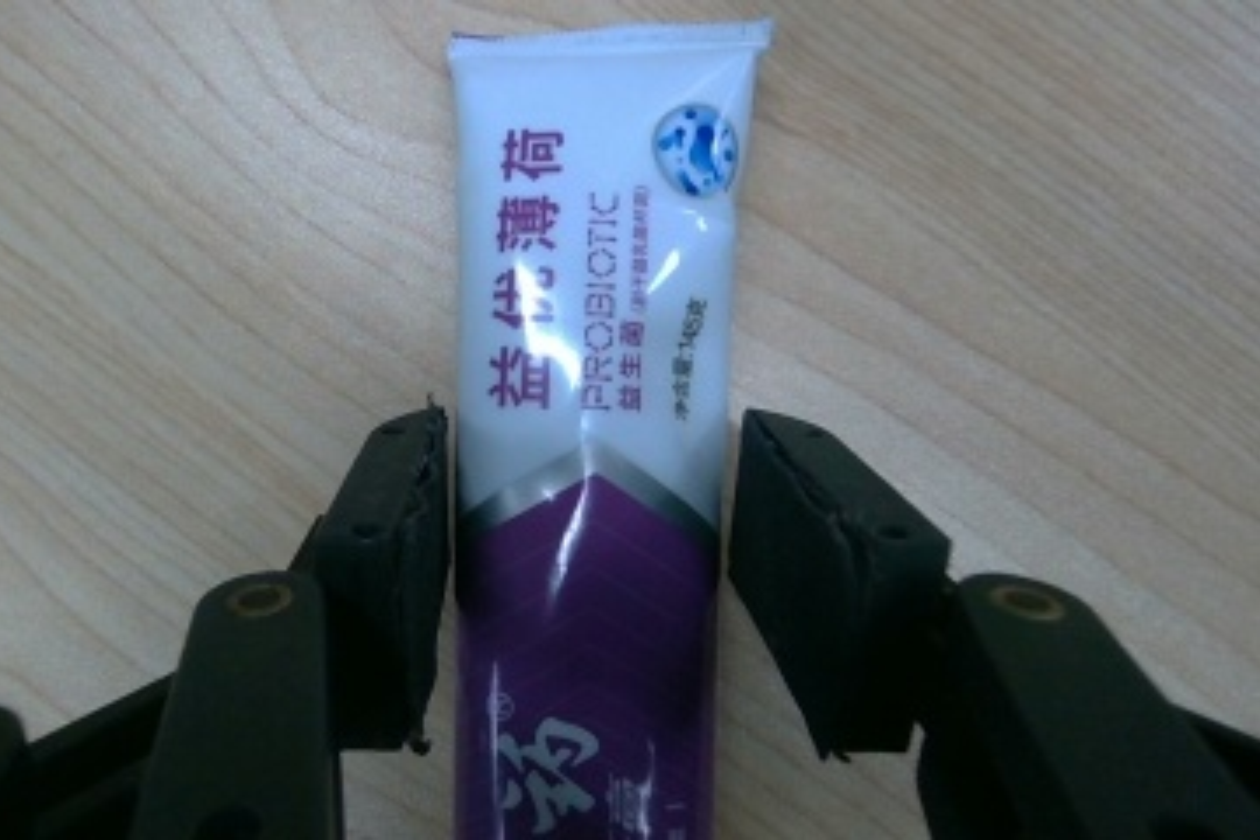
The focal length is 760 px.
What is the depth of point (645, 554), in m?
0.09
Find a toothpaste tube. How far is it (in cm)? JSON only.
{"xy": [603, 113], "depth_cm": 10.1}
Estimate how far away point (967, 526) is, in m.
0.11
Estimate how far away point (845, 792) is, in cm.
11.1
